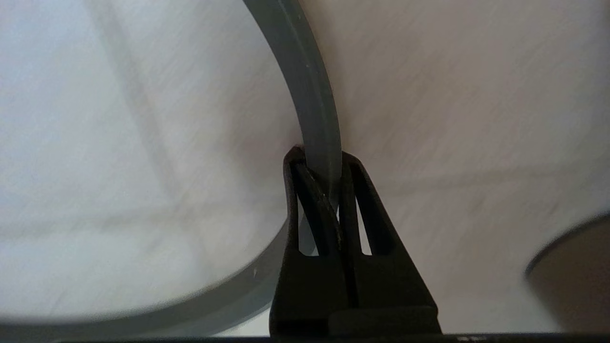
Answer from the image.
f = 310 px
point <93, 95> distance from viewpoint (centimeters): 10.2
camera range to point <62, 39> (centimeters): 9.5
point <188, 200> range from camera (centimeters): 13.1
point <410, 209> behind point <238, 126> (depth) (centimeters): 3.4
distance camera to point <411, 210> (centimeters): 15.0
